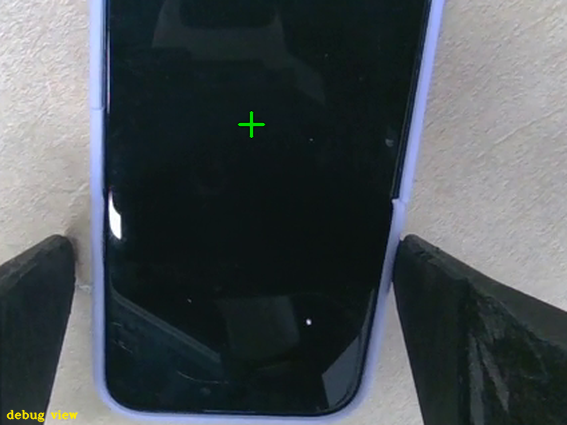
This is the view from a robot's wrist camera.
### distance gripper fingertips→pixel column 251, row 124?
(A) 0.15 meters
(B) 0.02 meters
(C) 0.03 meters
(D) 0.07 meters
C

